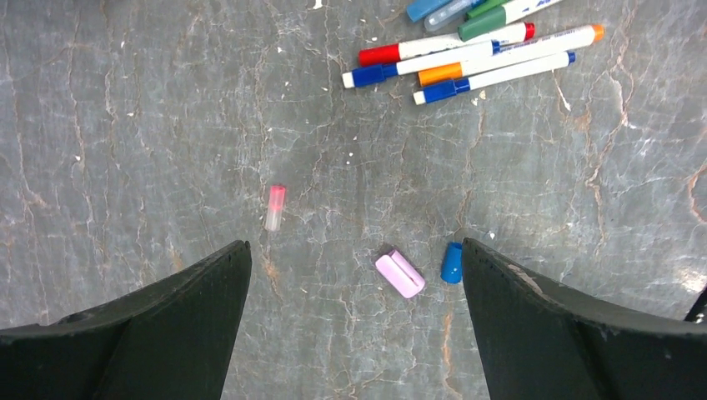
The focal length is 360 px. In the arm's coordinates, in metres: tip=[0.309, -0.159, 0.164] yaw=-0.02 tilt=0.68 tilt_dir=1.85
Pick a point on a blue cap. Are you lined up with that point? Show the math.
Blue cap: at (451, 262)
Going straight down, the gripper lands at: (399, 180)
Gap right in the image ≈ 0.044 m
Gap up in the image ≈ -0.065 m
Image right, in the arm's axes = (cos(yaw), sin(yaw)) = (cos(-0.02), sin(-0.02)) = (1.000, -0.020)
Image up, in the arm's axes = (-sin(yaw), cos(yaw)) = (0.020, 1.000)
Move = gap right × image right + gap up × image up = 0.044 × (1.000, -0.020) + (-0.065) × (0.020, 1.000) = (0.043, -0.066) m
New position = tip + move = (0.309, -0.159) + (0.043, -0.066) = (0.352, -0.225) m
Length of the move = √(0.043² + (-0.066)²) = 0.079 m
Lined up (within 0.02 m)? 0.079 ≥ 0.02, so no
